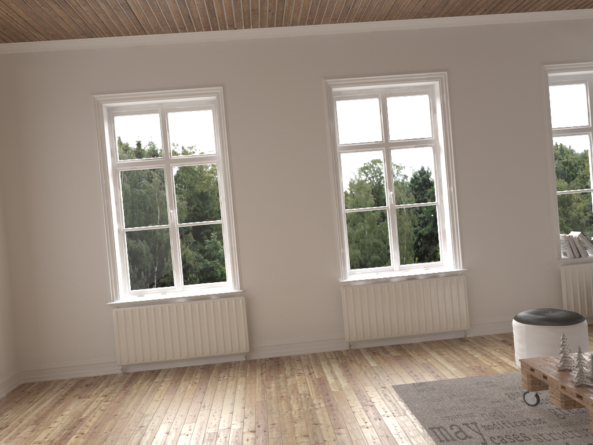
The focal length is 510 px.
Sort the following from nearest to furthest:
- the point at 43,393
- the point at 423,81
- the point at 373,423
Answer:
the point at 373,423 → the point at 43,393 → the point at 423,81

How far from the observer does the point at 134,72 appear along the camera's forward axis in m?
4.77

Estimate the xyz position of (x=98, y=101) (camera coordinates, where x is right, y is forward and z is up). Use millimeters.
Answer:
(-1846, 4779, 1129)

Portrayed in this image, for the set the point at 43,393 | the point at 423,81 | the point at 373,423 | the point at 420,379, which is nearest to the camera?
the point at 373,423

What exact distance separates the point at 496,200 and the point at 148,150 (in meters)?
3.44

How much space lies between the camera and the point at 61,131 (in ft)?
15.5

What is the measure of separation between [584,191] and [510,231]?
0.99m

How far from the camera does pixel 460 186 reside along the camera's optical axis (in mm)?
5015

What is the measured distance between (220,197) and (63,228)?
57.6 inches

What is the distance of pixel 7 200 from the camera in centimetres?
471

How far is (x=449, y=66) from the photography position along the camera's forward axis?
4.99m

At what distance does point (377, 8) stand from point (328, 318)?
9.43 ft

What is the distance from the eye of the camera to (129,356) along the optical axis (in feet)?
15.5

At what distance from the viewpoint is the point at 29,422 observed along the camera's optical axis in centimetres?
372

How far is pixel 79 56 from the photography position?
474cm

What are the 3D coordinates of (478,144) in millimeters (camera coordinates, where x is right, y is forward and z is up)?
(1781, 5022, 762)

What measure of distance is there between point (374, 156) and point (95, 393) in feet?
11.0

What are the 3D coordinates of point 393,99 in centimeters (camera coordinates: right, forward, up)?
(98, 517, 123)

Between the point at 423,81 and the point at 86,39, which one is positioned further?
the point at 423,81

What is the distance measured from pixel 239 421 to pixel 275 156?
8.03 ft

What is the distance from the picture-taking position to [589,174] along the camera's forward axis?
5.32 meters

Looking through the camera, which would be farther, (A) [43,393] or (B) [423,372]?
(A) [43,393]

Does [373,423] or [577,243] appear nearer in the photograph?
[373,423]
